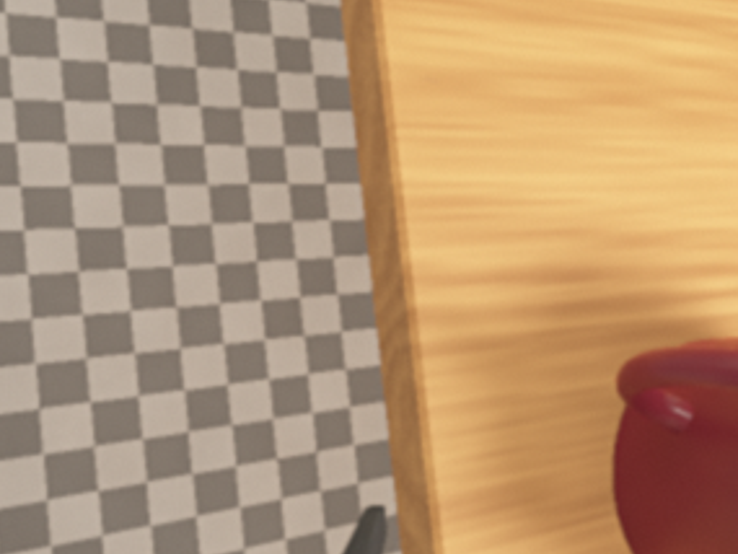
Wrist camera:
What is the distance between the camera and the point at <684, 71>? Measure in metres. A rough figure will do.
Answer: 0.28
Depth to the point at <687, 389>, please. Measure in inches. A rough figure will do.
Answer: 9
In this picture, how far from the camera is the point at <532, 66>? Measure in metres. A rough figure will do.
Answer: 0.26
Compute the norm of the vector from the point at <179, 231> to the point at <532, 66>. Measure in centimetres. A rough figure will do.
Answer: 88
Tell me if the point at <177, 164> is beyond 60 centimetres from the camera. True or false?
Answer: true
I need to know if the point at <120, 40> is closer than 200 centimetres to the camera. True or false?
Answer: true
